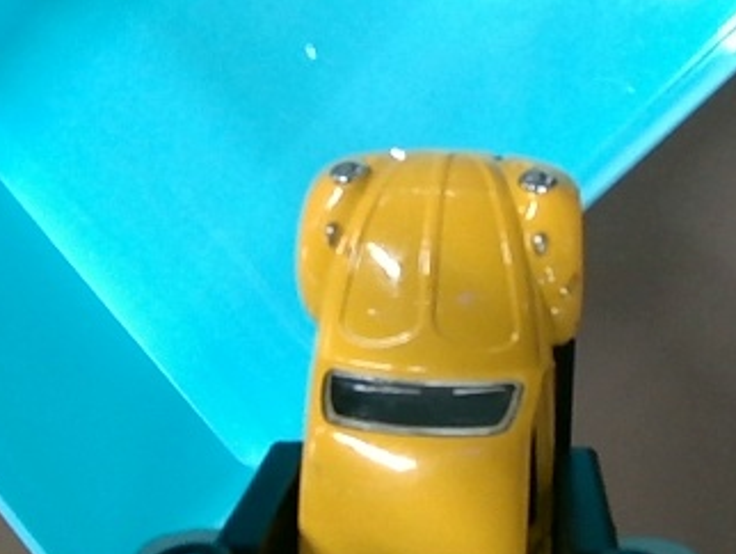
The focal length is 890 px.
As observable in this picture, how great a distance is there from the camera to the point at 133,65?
1.281 feet

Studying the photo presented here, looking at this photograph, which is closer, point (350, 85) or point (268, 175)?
point (350, 85)

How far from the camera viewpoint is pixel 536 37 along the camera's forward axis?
1.060 feet

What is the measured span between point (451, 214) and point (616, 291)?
0.684ft

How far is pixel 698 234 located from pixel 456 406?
0.214 meters

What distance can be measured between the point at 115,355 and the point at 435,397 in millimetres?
294

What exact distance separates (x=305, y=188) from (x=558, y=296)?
240 millimetres

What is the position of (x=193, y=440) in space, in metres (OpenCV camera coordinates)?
(-0.074, 0.069, 0.402)

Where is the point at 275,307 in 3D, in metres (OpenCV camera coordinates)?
(-0.038, 0.012, 0.390)

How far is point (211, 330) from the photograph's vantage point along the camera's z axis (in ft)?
1.328

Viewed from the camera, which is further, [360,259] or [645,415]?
[645,415]

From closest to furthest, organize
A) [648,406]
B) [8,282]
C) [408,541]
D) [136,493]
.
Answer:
[408,541], [648,406], [136,493], [8,282]

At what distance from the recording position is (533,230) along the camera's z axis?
5.61 inches

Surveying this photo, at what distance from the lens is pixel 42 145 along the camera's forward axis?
0.417 meters

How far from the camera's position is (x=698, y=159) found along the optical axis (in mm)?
311

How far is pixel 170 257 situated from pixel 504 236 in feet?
0.935

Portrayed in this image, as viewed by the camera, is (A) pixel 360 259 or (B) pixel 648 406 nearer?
(A) pixel 360 259

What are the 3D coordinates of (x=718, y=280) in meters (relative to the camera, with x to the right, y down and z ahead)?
(0.131, 0.002, 0.318)

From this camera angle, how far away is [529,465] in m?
0.138

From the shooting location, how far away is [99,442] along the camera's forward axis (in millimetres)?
371

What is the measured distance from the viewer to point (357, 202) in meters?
0.150

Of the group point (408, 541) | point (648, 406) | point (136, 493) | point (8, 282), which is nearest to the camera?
point (408, 541)

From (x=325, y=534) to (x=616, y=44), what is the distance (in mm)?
233
